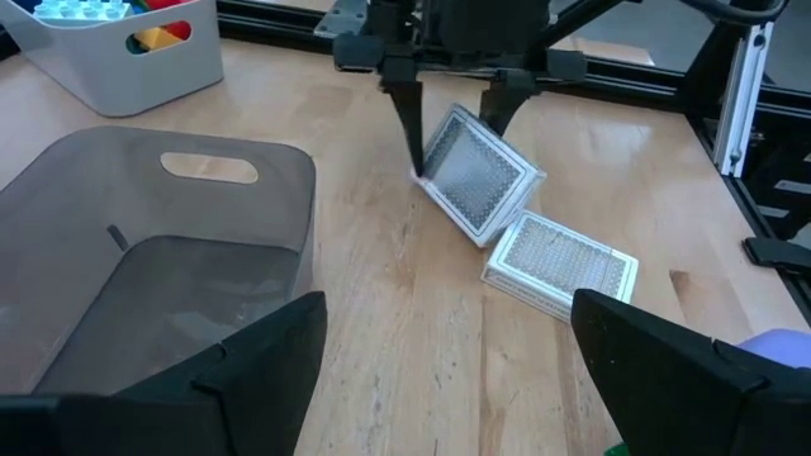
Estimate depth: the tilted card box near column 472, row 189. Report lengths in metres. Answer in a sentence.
It's about 0.296 m away.

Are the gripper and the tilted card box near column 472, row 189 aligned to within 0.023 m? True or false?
false

